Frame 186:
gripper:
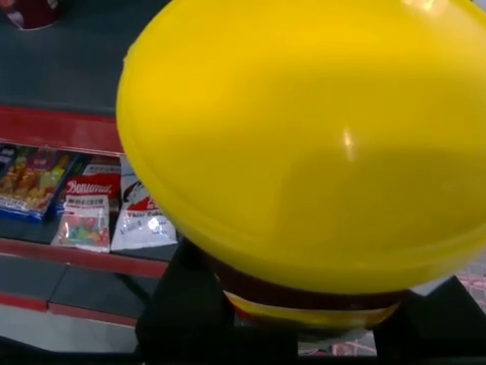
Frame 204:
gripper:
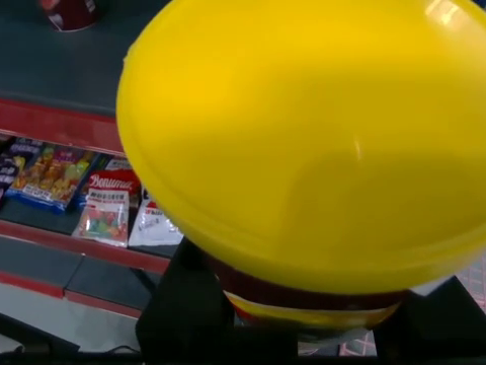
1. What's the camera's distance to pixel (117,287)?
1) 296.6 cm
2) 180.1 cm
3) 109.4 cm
3
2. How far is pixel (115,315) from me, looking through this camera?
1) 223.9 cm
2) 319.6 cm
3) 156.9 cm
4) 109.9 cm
4
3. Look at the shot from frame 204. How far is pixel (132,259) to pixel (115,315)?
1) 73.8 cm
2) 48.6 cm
2
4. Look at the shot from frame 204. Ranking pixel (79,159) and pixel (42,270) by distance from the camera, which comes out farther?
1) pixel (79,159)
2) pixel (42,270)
2
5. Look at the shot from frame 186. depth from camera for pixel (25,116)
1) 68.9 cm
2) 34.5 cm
2
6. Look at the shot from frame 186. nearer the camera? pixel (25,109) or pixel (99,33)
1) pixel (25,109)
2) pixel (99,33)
1
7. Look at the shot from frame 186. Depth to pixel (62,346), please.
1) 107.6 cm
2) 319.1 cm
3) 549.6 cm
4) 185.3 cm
1
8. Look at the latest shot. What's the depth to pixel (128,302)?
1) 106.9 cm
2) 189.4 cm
1
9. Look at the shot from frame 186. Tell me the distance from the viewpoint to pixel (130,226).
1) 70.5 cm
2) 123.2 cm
1
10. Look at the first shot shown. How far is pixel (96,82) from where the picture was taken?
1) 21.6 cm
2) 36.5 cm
2
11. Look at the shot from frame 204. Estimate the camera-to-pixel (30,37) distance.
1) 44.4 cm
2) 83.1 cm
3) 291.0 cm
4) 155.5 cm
1
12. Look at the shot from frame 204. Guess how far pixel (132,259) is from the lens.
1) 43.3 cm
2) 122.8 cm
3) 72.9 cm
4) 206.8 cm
3
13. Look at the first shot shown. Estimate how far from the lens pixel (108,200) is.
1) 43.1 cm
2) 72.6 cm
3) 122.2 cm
2
